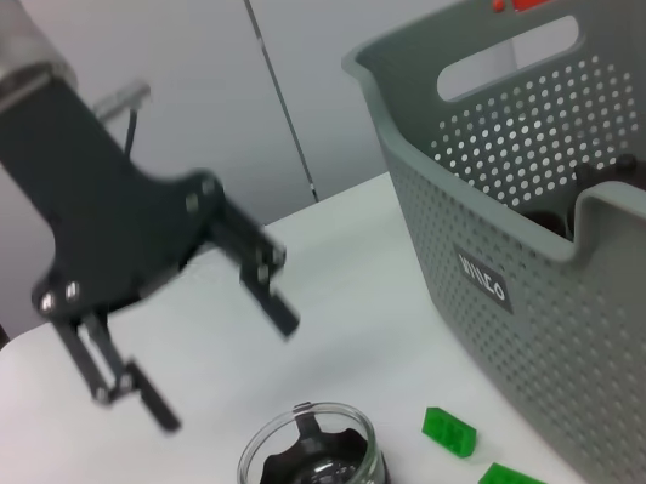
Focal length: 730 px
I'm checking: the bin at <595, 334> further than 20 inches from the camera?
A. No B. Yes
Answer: A.
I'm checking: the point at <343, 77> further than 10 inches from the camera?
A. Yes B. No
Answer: A.
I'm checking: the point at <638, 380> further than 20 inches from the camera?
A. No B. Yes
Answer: A.
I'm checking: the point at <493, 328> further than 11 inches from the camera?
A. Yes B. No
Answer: A.
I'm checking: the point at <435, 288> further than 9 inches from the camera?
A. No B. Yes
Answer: B.
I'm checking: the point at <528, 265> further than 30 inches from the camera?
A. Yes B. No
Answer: B.
